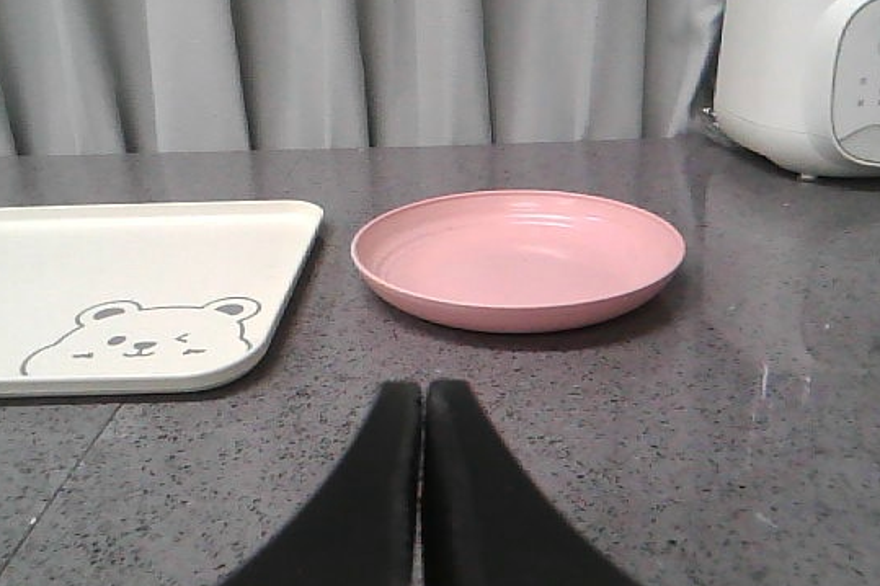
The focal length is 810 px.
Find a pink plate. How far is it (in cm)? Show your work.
Location: (482, 260)
Opposite edges: (355, 261), (680, 261)
Size in the image = 680 − 355 = 325 px
Real size ≈ 18.8 cm
Distance = focal length × real size ÷ size in the image = 810 × 18.8 ÷ 325 = 46.9 cm
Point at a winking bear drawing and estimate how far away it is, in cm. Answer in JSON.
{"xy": [120, 338], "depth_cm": 43.9}
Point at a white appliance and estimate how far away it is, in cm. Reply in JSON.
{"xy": [835, 48], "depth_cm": 59.8}
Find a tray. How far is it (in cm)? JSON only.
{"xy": [84, 297], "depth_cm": 49.2}
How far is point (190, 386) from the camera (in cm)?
38.2
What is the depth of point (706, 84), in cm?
81.3
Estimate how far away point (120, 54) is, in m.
0.841
